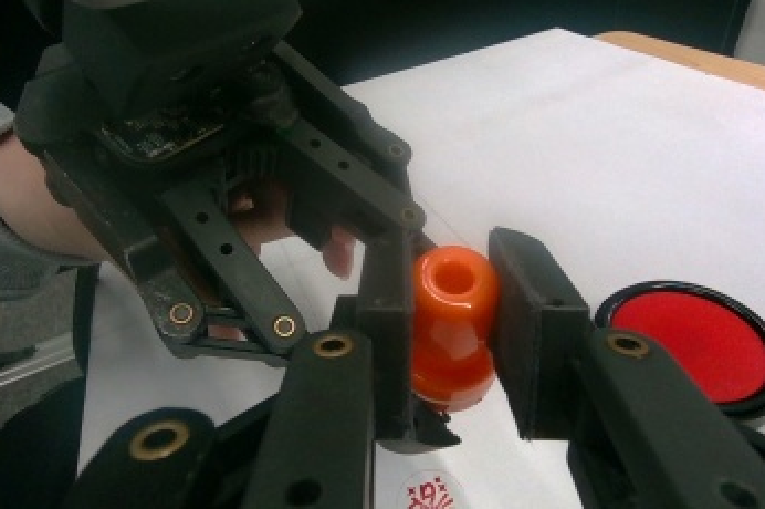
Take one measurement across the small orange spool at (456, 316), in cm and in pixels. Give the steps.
Actual span ~ 3.5 cm
Opposite edges: (456, 246), (456, 410)
Span in pixels = 410 - 246 = 164 px
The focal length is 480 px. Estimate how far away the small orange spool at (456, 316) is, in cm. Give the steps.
Depth = focal length * actual span / span in pixels = 480 * 3.5 / 164 = 10.2 cm
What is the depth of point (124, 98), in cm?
9.9
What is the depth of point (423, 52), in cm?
55.9
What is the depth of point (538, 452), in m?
0.174
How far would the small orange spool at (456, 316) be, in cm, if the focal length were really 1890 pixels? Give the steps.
Depth = focal length * actual span / span in pixels = 1890 * 3.5 / 164 = 40.3 cm
